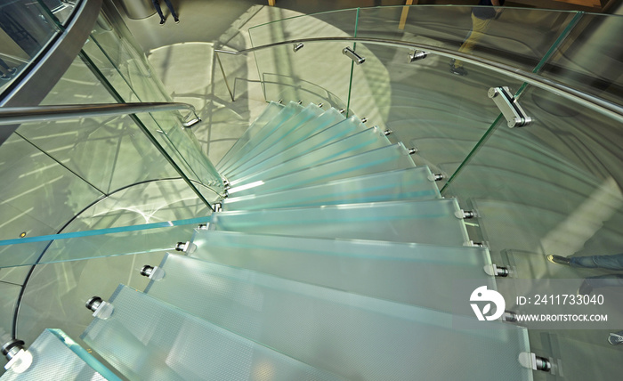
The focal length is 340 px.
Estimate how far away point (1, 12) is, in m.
1.72
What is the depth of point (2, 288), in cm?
222.7
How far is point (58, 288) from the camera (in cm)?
249.5
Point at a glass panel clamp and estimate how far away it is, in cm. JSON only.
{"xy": [509, 107], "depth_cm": 139.0}
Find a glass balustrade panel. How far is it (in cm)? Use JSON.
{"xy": [470, 31], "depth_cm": 209.2}
